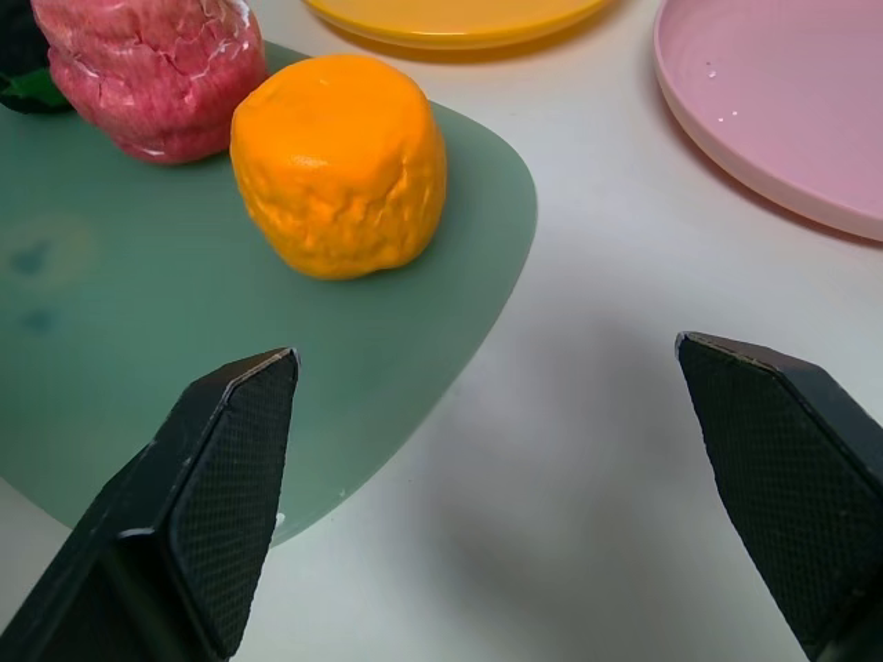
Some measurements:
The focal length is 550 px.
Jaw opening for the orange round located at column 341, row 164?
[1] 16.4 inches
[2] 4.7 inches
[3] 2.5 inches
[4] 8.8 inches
3

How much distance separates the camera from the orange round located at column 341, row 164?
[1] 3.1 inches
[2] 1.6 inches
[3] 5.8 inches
3

